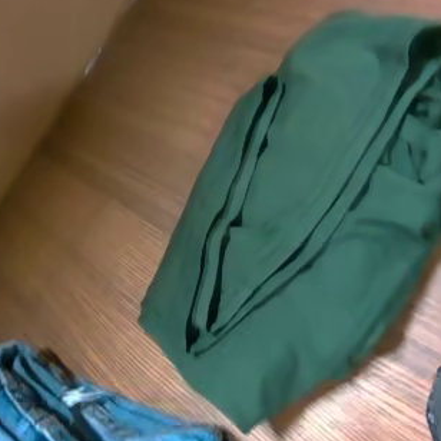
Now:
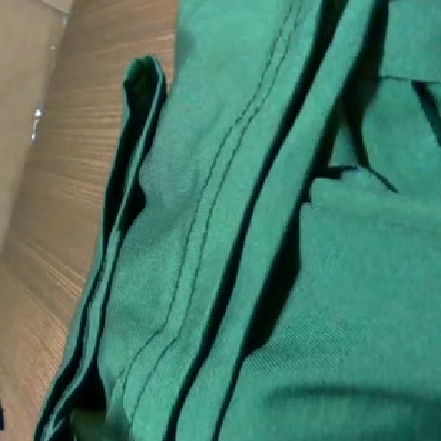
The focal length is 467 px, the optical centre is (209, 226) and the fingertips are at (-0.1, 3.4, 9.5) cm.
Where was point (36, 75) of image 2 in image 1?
[108, 19]
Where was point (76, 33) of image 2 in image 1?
[148, 8]
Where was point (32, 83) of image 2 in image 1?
[102, 29]
